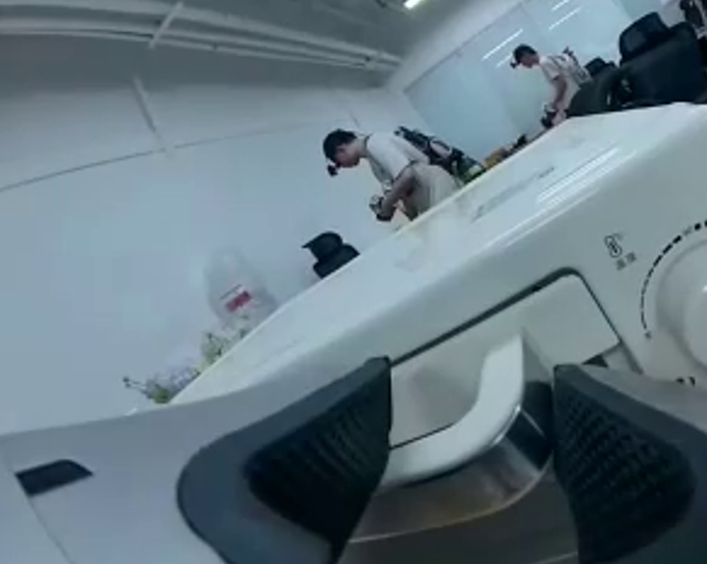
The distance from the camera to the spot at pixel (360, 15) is 4.43 metres.
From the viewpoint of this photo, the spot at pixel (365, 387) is 0.10 metres away.
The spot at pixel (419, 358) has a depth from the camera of 0.12 metres.
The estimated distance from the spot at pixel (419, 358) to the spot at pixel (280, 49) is 3.66 metres.
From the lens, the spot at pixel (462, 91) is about 4.55 metres away.
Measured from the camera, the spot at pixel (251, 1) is 3.06 metres away.
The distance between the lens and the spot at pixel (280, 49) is 3.03 metres.
